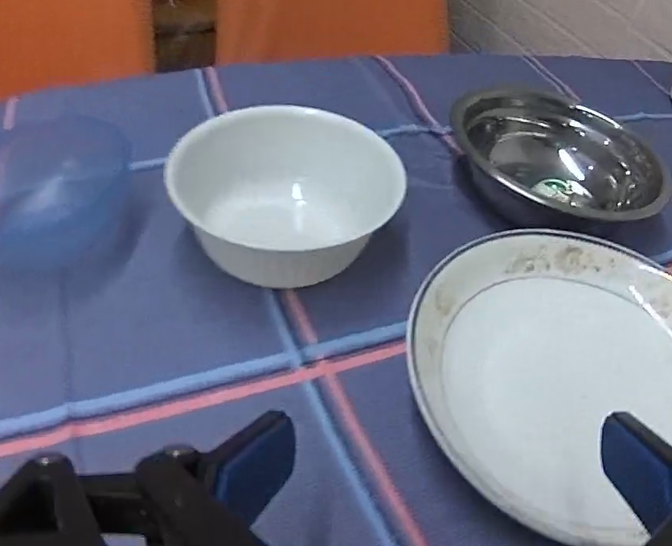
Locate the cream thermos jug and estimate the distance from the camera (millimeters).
Not in view
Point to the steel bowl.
(559, 164)
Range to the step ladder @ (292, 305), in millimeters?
Not in frame
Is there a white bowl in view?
Yes
